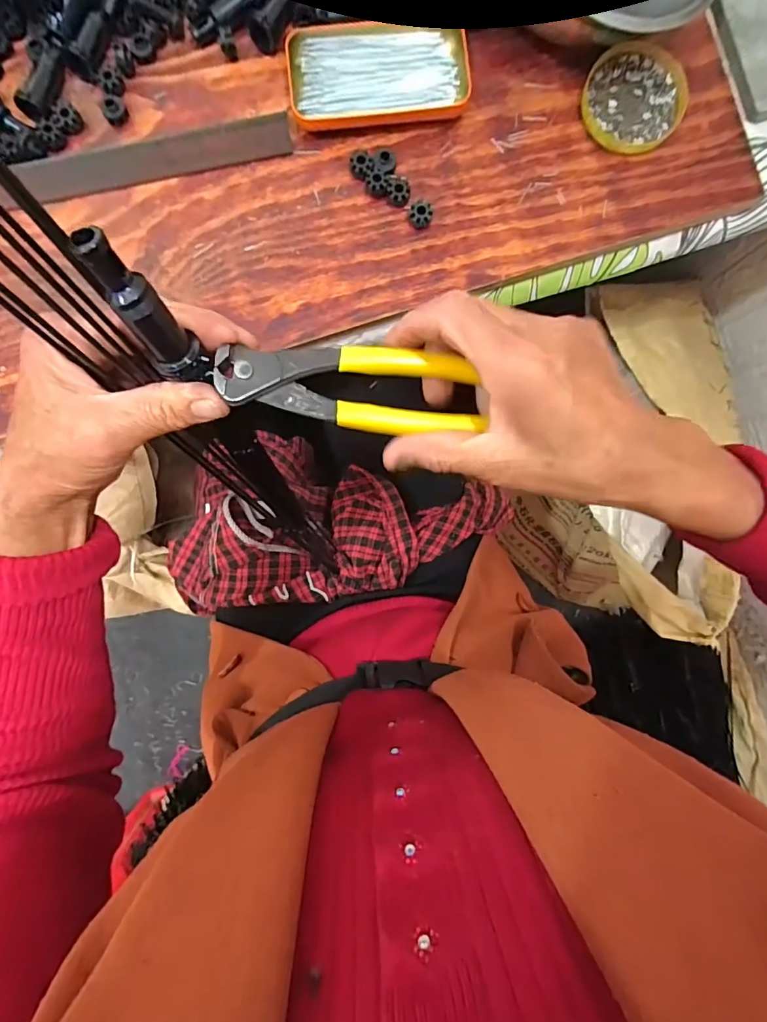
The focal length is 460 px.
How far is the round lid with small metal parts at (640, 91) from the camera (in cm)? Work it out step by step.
Opposite edges: (635, 41), (635, 155)
Actual size ~ 9.7 cm
Apparent size = 155 - 41 = 114 px
Depth = focal length * actual size / apparent size = 460 * 9.7 / 114 = 39.1 cm
